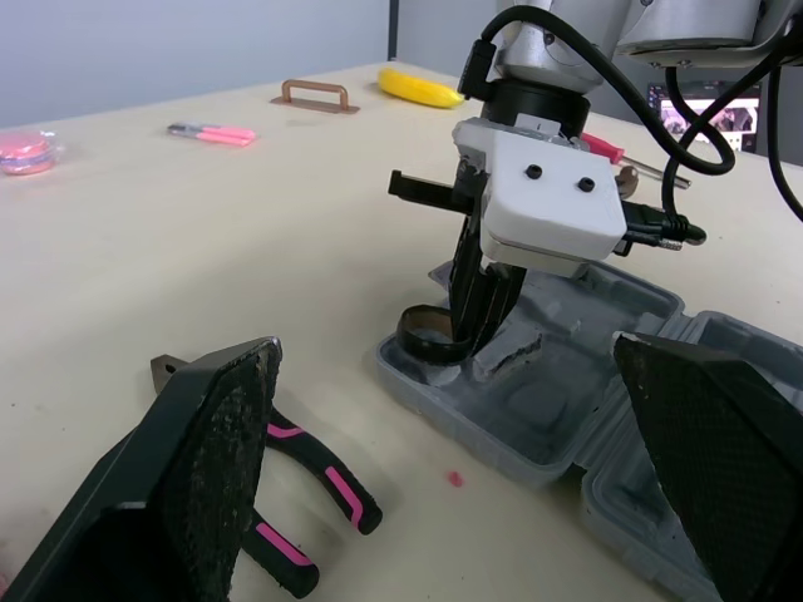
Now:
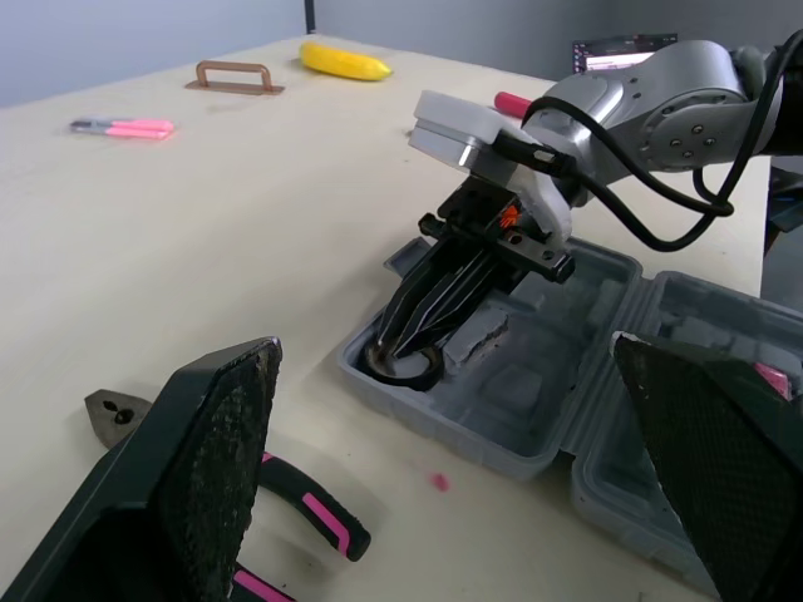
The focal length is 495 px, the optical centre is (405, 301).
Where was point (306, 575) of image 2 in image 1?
[320, 540]
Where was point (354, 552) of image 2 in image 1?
[365, 525]
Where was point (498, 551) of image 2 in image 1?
[501, 548]
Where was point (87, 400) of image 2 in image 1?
[152, 362]
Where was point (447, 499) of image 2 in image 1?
[460, 495]
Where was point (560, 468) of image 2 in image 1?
[572, 483]
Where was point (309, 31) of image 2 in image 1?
[389, 59]
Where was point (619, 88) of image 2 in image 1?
moved
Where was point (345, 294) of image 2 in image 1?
[390, 299]
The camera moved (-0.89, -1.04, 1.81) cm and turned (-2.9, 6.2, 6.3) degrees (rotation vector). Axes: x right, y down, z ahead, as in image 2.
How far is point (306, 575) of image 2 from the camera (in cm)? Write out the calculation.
Same point in image 1: (320, 540)
Lens distortion: small
Corrected for the turn = (320, 540) rotated by (2.9, -6.2, -6.3) degrees = (292, 525)
Parallax in y = 525 − 575 = -50 px
Pixels from centre = 525 − 301 = 224 px
Depth = (focal length × move down − pixels from centre × move ahead) / parallax = (495 × (-1.04) − 224 × 1.81) / (-50) = (-514.8 − 405.44) / (-50) = -920.24 / (-50) = 18.4 cm
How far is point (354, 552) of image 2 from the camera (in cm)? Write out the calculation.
Same point in image 1: (365, 525)
Lens distortion: small
Corrected for the turn = (365, 525) rotated by (2.9, -6.2, -6.3) degrees = (335, 504)
Parallax in y = 504 − 552 = -48 px
Pixels from centre = 504 − 301 = 203 px
Depth = (focal length × move down − pixels from centre × move ahead) / parallax = (495 × (-1.04) − 203 × 1.81) / (-48) = (-514.8 − 367.43) / (-48) = -882.23 / (-48) = 18.4 cm
